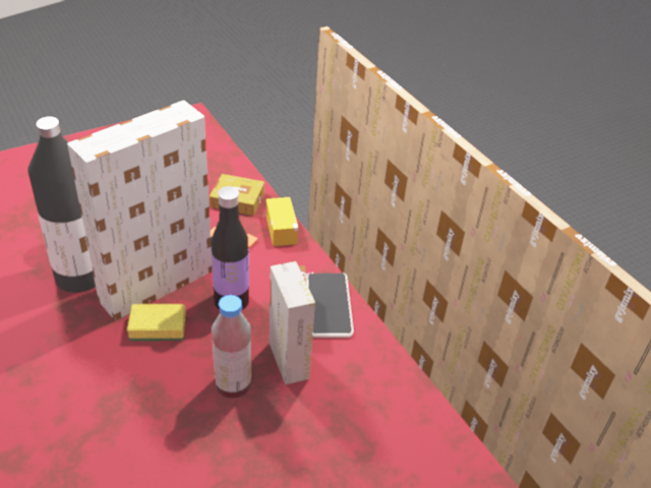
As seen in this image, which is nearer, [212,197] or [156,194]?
[156,194]

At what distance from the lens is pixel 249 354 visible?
3.585 ft

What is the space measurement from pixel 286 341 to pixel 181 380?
0.607 ft

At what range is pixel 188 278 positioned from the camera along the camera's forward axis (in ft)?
4.245

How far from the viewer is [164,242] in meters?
1.205

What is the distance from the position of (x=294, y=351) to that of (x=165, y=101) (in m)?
1.976

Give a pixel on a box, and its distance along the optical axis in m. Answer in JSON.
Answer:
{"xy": [282, 222], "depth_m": 1.377}

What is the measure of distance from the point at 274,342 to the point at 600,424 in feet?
2.002

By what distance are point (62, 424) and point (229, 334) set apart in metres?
0.282

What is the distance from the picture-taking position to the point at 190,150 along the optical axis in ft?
3.727

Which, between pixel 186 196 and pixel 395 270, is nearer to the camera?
pixel 186 196

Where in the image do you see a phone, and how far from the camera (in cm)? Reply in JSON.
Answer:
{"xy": [331, 304], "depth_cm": 127.6}

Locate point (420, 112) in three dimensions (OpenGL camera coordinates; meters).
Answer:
(0.192, 0.267, -1.545)

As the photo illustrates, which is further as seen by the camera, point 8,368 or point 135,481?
point 8,368

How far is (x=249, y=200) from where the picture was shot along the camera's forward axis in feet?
4.720

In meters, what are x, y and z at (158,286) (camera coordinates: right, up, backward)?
(-0.279, -0.070, -1.252)

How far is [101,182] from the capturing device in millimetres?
1053

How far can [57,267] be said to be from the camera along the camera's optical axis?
4.062 feet

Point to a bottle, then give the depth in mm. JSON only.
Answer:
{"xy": [230, 251], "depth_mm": 1166}

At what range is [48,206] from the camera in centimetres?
114.7
